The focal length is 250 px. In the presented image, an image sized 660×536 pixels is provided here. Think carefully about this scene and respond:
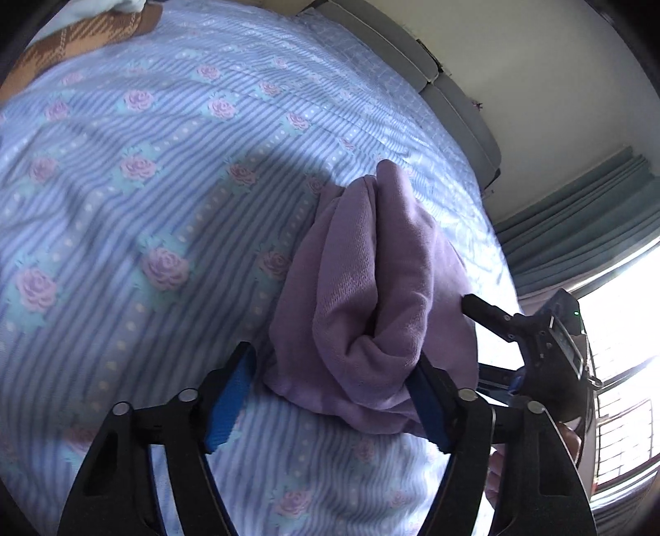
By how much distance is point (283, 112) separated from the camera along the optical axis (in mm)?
201

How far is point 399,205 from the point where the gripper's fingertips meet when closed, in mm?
87

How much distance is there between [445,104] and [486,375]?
1.805 meters

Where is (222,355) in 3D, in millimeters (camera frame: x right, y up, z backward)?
(-48, -35, -107)

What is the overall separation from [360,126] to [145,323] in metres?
0.357

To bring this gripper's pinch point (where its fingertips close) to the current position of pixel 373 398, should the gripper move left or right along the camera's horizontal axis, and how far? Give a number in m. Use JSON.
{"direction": "right", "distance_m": 0.021}

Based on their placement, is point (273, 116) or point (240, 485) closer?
point (240, 485)

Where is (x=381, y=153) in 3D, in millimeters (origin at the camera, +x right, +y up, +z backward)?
(73, 168, -301)

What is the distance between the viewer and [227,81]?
0.168m

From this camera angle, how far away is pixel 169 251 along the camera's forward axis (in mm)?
104

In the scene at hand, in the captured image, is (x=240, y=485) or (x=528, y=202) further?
(x=528, y=202)

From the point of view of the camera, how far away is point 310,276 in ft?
0.418

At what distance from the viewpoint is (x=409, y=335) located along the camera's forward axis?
0.327 ft

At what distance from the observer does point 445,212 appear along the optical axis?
1.265 ft

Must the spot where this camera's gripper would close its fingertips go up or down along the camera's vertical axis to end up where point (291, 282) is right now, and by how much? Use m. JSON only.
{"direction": "up", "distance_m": 0.033}

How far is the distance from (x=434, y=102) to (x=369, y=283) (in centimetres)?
180.1

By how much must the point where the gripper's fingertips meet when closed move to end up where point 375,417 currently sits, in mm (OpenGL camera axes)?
(29, -46, -1)

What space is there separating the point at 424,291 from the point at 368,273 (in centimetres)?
2.7

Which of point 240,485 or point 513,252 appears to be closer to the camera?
point 240,485

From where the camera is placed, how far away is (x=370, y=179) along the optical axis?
150 mm

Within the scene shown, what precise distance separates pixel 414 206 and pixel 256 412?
0.144 metres

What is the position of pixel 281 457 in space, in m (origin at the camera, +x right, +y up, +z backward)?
(-0.023, -0.090, -0.105)

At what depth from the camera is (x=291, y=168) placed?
181 mm

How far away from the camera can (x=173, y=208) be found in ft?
0.367

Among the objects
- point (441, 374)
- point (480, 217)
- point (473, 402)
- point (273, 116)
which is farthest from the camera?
point (480, 217)

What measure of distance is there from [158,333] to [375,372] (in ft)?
0.310

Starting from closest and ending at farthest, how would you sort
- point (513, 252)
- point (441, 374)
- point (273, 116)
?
point (441, 374), point (273, 116), point (513, 252)
